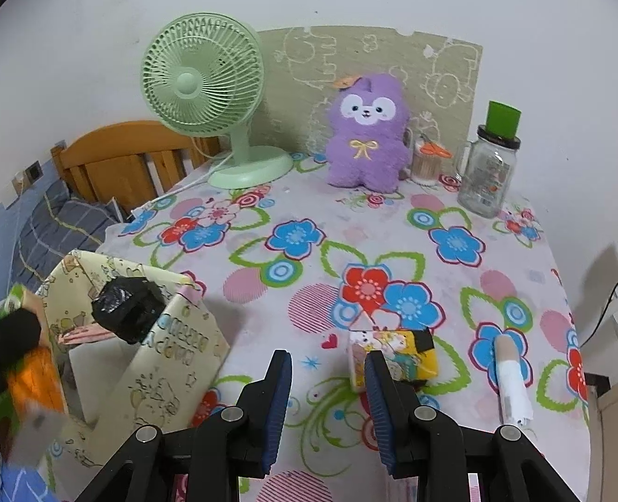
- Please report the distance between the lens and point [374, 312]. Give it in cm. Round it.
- Roughly 28 centimeters.
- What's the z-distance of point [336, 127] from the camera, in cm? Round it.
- Roughly 45 centimeters.
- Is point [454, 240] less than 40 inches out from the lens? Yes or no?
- Yes.
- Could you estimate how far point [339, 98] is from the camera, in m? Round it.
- Roughly 0.45 meters.
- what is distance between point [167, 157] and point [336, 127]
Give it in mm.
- Roughly 506 millimeters.
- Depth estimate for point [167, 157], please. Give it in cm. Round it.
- Roughly 70 centimeters.
